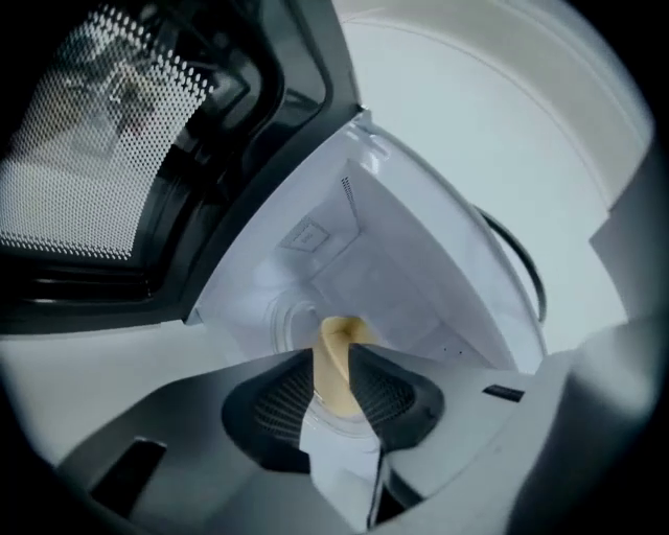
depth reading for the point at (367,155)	0.105 meters.
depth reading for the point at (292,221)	0.141 meters.
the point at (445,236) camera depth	0.094 meters.
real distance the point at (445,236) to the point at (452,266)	0.025 meters.
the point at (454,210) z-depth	0.090 meters.
